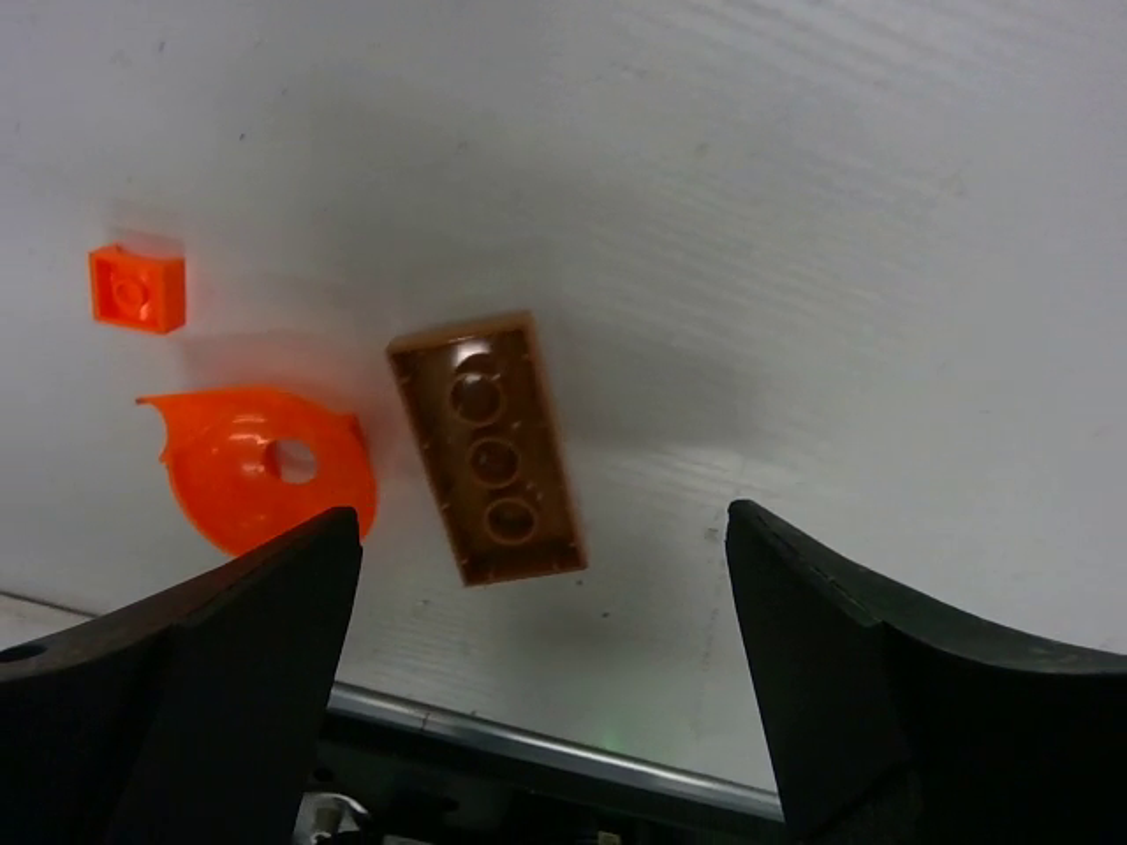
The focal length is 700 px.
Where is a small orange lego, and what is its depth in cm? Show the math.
Position in the image: (134, 289)
Edge pixels: (137, 256), (137, 328)
Span in the image = 328 - 256 = 72 px
Physical span ~ 1.6 cm
Depth = focal length * physical span / span in the image = 700 * 1.6 / 72 = 15.6 cm
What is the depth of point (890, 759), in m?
0.07
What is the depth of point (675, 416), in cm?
16.6
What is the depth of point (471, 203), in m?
0.15
